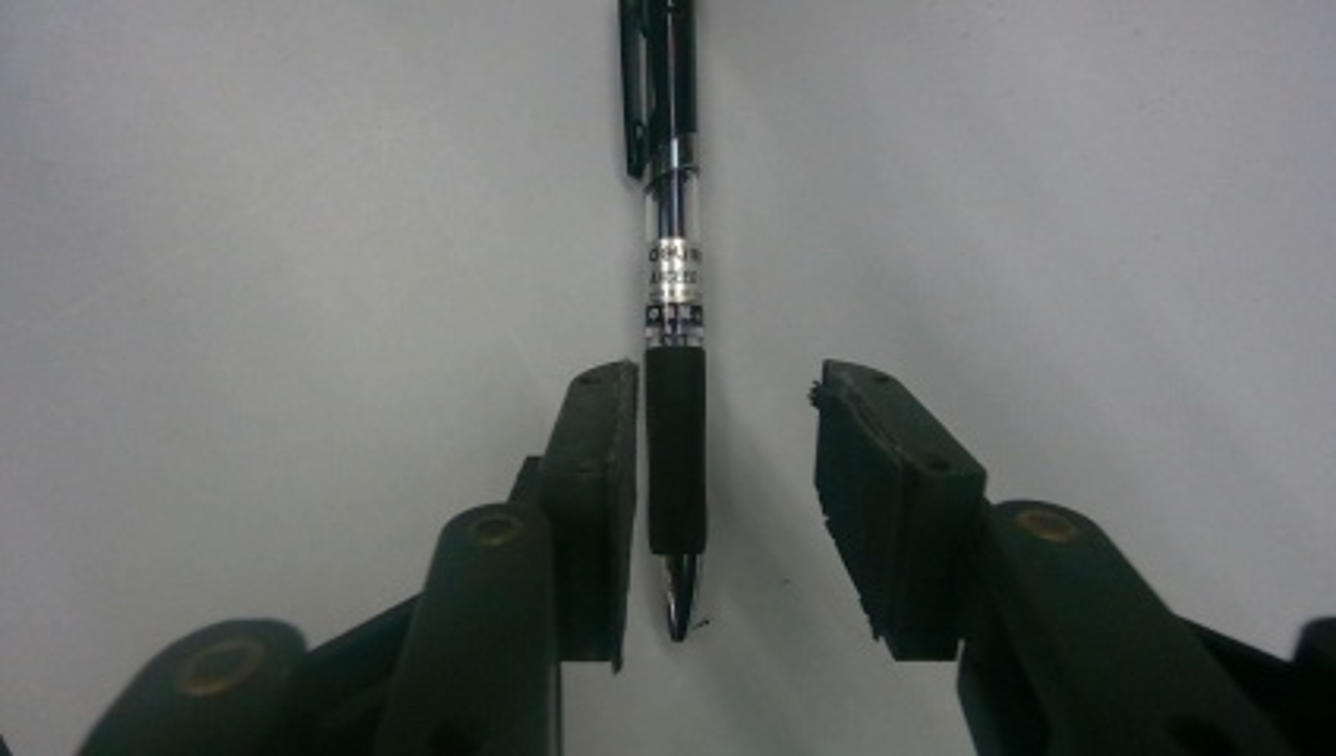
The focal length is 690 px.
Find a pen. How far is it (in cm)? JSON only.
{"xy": [685, 515], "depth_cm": 10.9}
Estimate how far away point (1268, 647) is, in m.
0.134
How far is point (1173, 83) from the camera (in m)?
0.147
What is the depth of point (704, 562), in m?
0.132
